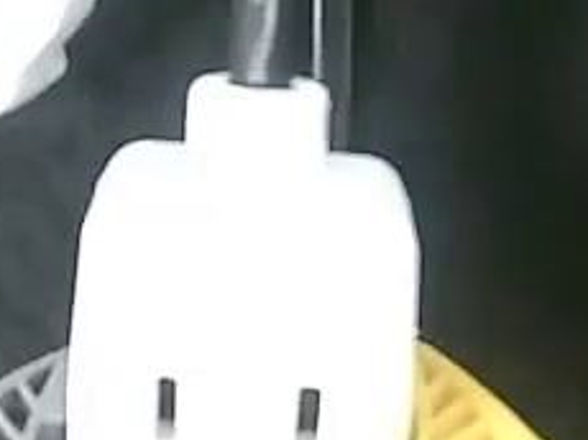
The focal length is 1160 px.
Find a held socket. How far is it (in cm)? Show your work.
Pixel: (246, 351)
Opposite edges: (67, 367), (410, 397)
Size in pixels = √((410 - 67)² + (397 - 367)²) = 344 px
Physical size ≈ 3.1 cm
Distance from the camera = focal length × physical size / size in pixels = 1160 × 3.1 / 344 = 10.5 cm
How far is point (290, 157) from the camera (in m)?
0.10
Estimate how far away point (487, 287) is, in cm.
13.2
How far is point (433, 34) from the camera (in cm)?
13.0
